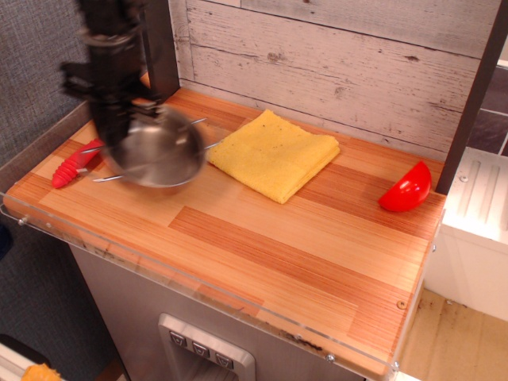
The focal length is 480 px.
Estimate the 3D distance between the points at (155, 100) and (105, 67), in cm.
4.8
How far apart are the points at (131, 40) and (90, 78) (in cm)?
5.0
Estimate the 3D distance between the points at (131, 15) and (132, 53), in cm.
4.1
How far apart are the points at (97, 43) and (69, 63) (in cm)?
7.0
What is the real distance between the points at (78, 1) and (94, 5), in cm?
1.9
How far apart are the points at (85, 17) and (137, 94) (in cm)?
7.1
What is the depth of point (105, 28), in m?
0.38
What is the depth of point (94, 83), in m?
0.42
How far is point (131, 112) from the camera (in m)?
0.43
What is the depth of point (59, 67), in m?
0.43
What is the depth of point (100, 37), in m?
0.38
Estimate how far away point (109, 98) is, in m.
0.43
